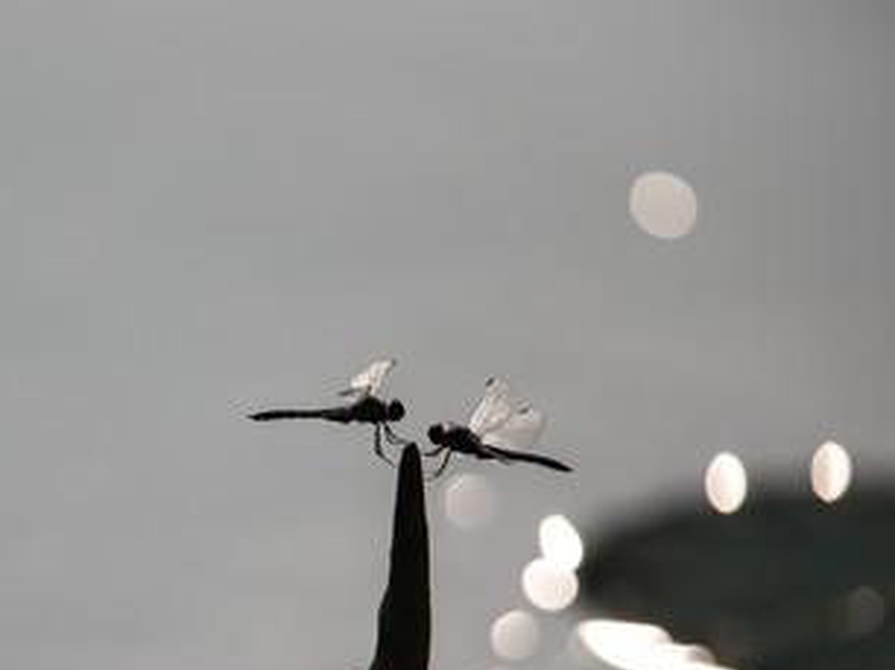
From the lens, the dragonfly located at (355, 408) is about 92 cm away.
